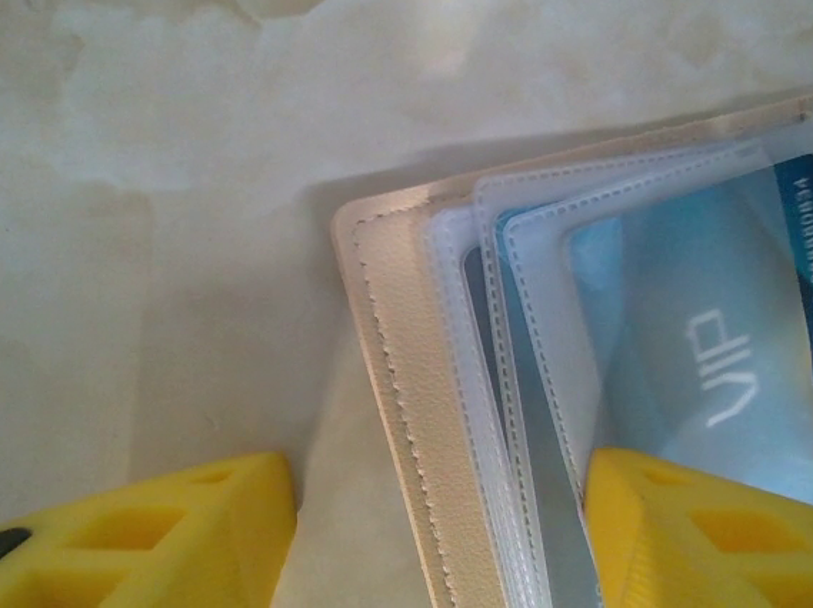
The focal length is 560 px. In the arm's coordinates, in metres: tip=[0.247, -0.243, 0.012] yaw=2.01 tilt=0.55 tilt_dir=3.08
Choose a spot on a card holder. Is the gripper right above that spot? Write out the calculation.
Card holder: pixel (397, 351)
Where the gripper would land: (425, 464)
Gap right in the image ~ -0.005 m
Gap up in the image ~ 0.020 m
Image right, in the arm's axes = (cos(yaw), sin(yaw)) = (cos(2.01), sin(2.01)) = (-0.425, 0.905)
Image up, in the arm's axes = (-sin(yaw), cos(yaw)) = (-0.905, -0.425)
Move = gap right * image right + gap up * image up = -0.005 * (-0.425, 0.905) + 0.020 * (-0.905, -0.425) = (-0.016, -0.013) m
Goal = tip + move = (0.247, -0.243) + (-0.016, -0.013) = (0.231, -0.256) m
Length of the move = sqrt((-0.016)**2 + (-0.013)**2) = 0.021 m
Lined up (within 0.02 m)? 0.021 >= 0.02, so no
